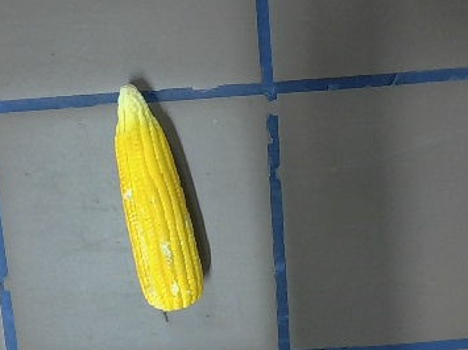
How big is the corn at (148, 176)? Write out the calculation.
Physical size ~ 19.0 cm
Endpoints: (129, 86), (177, 309)
Size in the image = sqrt((177 - 129)**2 + (309 - 86)**2) = 228 px
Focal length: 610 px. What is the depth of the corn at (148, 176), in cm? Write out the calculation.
Distance = focal length * physical size / size in the image = 610 * 19.0 / 228 = 50.8 cm
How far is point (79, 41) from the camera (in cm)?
49.5
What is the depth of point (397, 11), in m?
0.49
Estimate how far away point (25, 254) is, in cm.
52.7
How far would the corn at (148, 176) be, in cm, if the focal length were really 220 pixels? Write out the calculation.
Distance = focal length * physical size / size in the image = 220 * 19.0 / 228 = 18.3 cm
